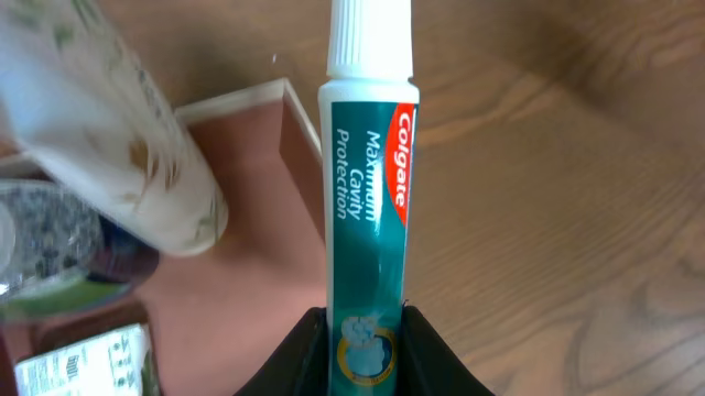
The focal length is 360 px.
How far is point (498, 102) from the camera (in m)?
0.332
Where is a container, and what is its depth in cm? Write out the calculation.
Location: (368, 99)
Endpoints: (325, 198), (410, 198)
Apparent size = 410 - 325 = 85 px
True size ≈ 1.6 cm
Depth = focal length * true size / apparent size = 360 * 1.6 / 85 = 6.8 cm
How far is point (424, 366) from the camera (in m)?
0.062
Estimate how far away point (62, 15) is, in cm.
7.6
